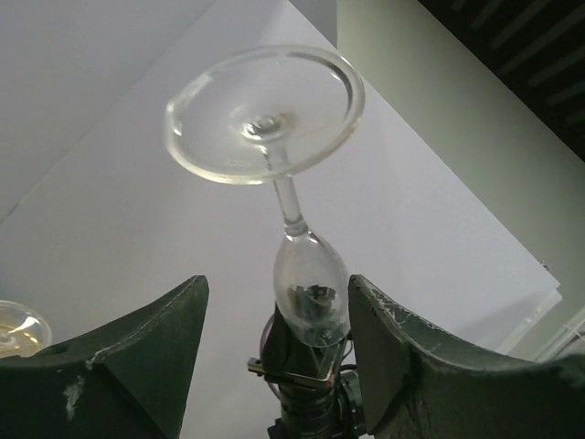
(1) Okay, point (420, 109) versus point (361, 272): which one's closer to the camera?
Solution: point (361, 272)
(2) Okay, point (228, 302) versus point (491, 184): which one's closer to the camera?
Solution: point (228, 302)
(3) Okay, point (432, 173) versus point (499, 189): which one's closer to the camera?
Solution: point (432, 173)
(4) Depth estimate for point (186, 418), please. In metres, please. No need to be exact.
Solution: ~0.78 m
